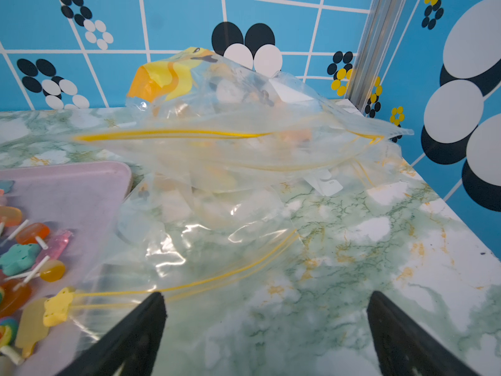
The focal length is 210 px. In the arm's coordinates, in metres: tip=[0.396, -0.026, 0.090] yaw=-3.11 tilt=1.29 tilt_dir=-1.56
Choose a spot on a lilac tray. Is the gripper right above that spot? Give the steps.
Lilac tray: pixel (72, 196)
Going straight down, the gripper lands at: (254, 347)
Error right in the picture ~ -0.198 m
Error up in the picture ~ 0.118 m
Picture right, in the arm's axes = (cos(yaw), sin(yaw)) = (cos(-3.11), sin(-3.11)) = (-1.000, -0.032)
Picture up, in the arm's axes = (-sin(yaw), cos(yaw)) = (0.032, -1.000)
Move = error right * picture right + error up * picture up = -0.198 * (-1.000, -0.032) + 0.118 * (0.032, -1.000) = (0.202, -0.112) m
Target = tip + move = (0.396, -0.026) + (0.202, -0.112) = (0.598, -0.138) m
Length of the move = sqrt(0.202**2 + (-0.112)**2) = 0.231 m
Lined up (within 0.02 m)? 0.231 >= 0.02, so no
